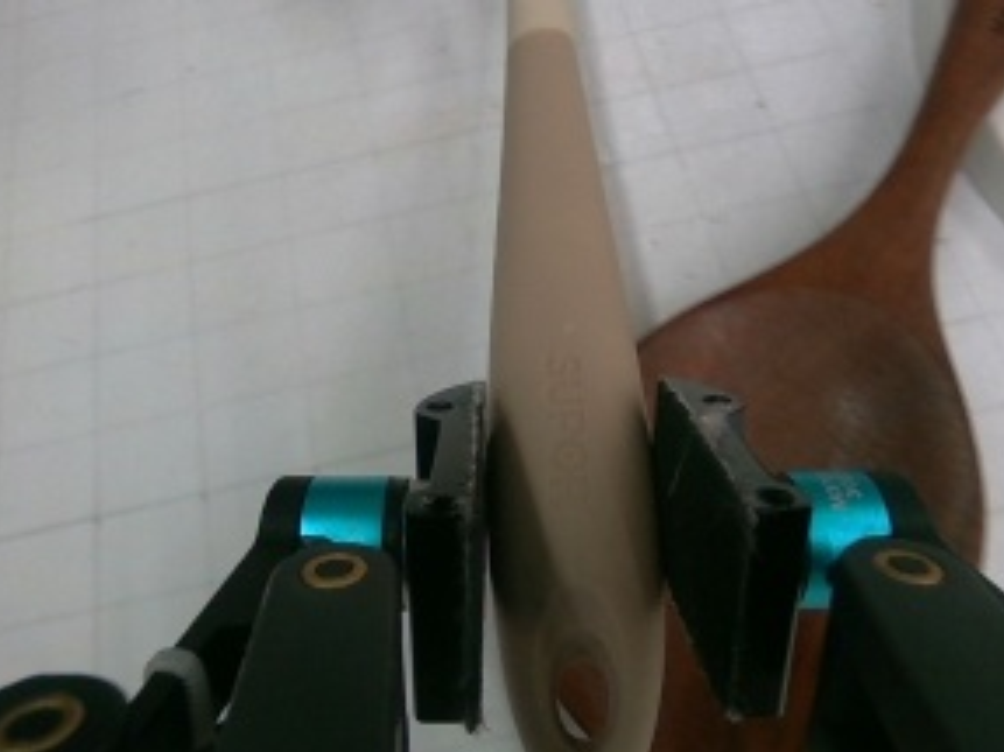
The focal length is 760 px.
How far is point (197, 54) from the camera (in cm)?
20.8
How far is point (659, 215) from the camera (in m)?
0.173
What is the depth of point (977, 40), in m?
0.151
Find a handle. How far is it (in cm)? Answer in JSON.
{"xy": [571, 543], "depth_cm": 8.6}
